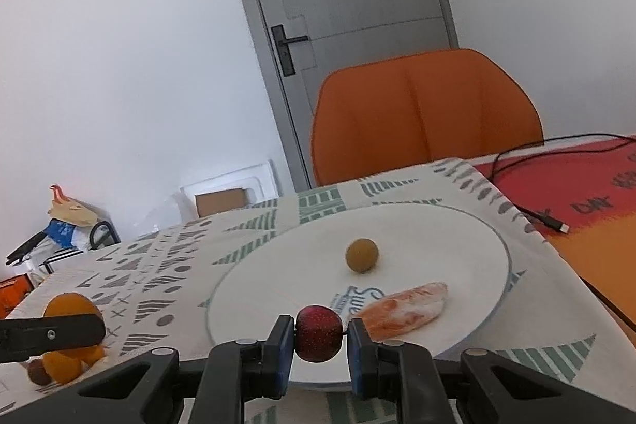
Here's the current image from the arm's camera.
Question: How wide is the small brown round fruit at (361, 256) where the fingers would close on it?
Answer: About 2.9 cm

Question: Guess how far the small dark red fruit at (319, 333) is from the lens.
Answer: About 12.6 cm

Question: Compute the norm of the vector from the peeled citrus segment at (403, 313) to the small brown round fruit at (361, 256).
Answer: About 8.5 cm

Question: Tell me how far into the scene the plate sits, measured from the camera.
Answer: About 27.4 cm

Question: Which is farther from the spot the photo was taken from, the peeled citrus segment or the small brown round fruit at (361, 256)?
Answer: The small brown round fruit

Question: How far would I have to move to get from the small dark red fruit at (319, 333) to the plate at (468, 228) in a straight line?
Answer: About 18.7 cm

